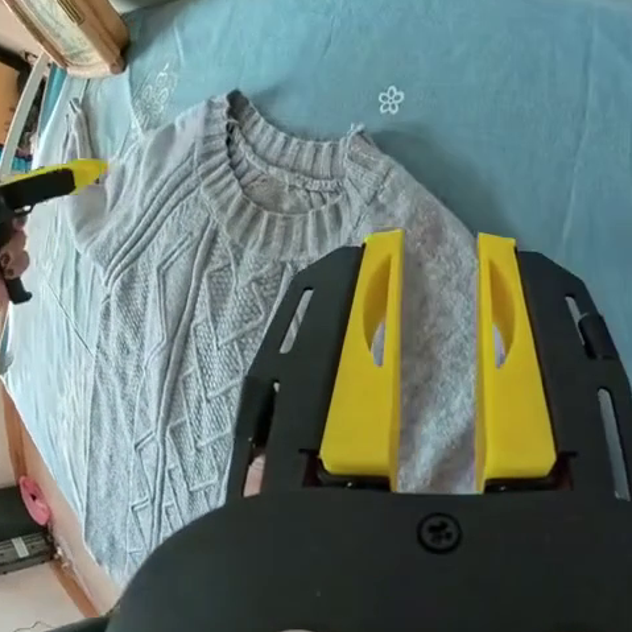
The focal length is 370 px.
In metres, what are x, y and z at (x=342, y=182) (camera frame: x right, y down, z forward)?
(0.025, -0.148, 0.405)

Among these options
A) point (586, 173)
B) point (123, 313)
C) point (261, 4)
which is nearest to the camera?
point (586, 173)

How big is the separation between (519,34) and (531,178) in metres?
0.172

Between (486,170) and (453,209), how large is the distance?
5.1 cm

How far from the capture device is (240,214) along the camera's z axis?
19.13 inches

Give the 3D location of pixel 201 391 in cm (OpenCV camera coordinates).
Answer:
(-17.3, 11.2, 55.9)

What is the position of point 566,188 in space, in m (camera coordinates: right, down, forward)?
(0.227, -0.116, 0.274)

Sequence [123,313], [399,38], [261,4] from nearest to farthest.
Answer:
1. [399,38]
2. [261,4]
3. [123,313]

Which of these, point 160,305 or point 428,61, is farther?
point 160,305

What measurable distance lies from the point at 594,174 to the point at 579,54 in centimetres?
13.7

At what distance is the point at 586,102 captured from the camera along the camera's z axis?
9.84 inches

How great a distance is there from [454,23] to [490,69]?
8.4 centimetres

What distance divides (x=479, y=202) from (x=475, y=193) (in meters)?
0.011

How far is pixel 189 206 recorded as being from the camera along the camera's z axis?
54.2cm

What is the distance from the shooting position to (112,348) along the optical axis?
706 millimetres

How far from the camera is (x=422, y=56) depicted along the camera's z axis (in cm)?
34.5

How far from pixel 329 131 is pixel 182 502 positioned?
635 mm

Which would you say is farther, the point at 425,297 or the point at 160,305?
the point at 160,305

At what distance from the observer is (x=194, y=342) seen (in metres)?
0.556

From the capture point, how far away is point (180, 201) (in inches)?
21.86

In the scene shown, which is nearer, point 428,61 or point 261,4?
point 428,61

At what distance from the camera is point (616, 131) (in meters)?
0.238

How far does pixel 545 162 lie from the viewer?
283 millimetres
